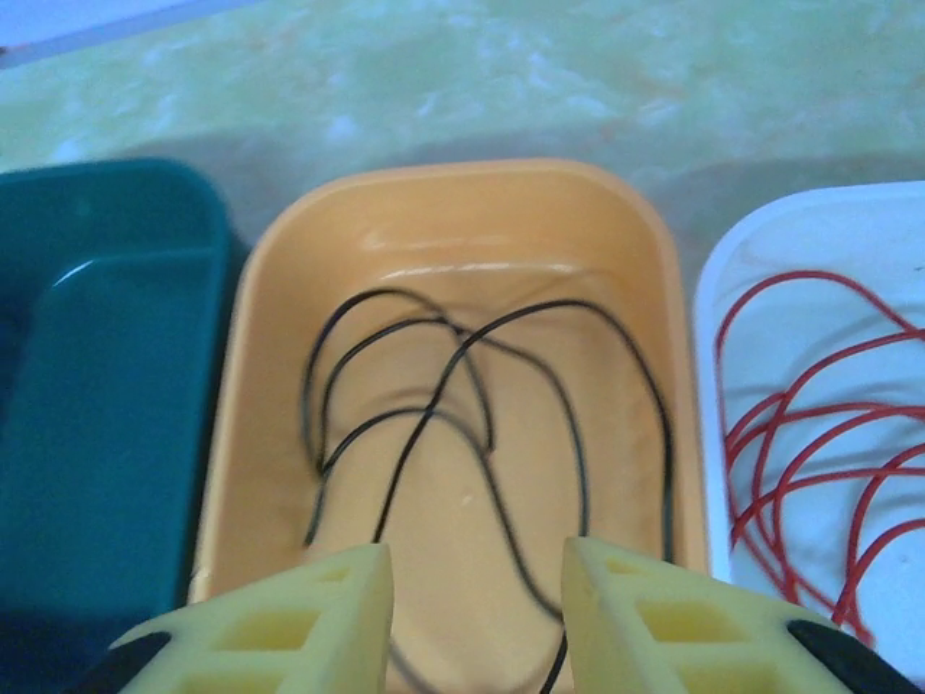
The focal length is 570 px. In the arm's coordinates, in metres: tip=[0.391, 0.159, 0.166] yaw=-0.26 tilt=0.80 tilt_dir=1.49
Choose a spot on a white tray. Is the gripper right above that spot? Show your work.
White tray: pixel (708, 333)
Spot straight below the gripper: (544, 556)
Gap right in the image ≈ 0.063 m
Gap up in the image ≈ 0.068 m
Image right, in the arm's axes = (cos(yaw), sin(yaw)) = (cos(-0.26), sin(-0.26)) = (0.966, -0.257)
Image up, in the arm's axes = (-sin(yaw), cos(yaw)) = (0.257, 0.966)
Move = gap right × image right + gap up × image up = 0.063 × (0.966, -0.257) + 0.068 × (0.257, 0.966) = (0.078, 0.049) m
Target = tip + move = (0.391, 0.159) + (0.078, 0.049) = (0.469, 0.208) m
Distance to move = √(0.078² + 0.049²) = 0.092 m
Lined up (within 0.02 m)? 0.092 ≥ 0.02, so no
